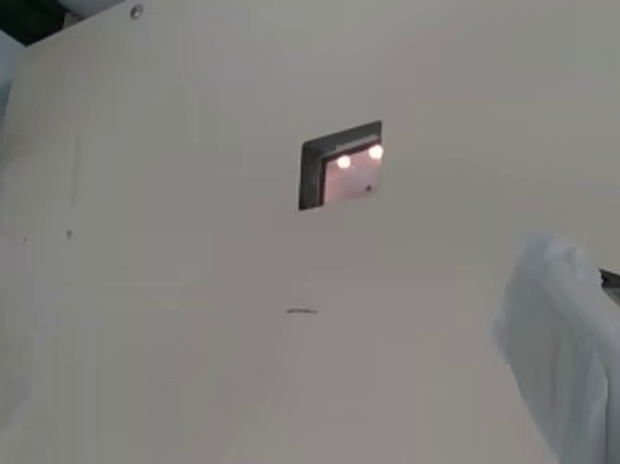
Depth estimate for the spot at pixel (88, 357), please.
24.1 inches
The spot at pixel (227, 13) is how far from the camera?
25.8 inches
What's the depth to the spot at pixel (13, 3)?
31.1 inches
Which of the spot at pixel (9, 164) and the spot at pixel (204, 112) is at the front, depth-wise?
the spot at pixel (204, 112)
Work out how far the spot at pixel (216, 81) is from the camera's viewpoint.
25.0 inches
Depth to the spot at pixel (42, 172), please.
28.7 inches
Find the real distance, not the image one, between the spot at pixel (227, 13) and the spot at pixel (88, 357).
11.4 inches
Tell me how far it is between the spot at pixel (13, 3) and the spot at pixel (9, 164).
6.2 inches
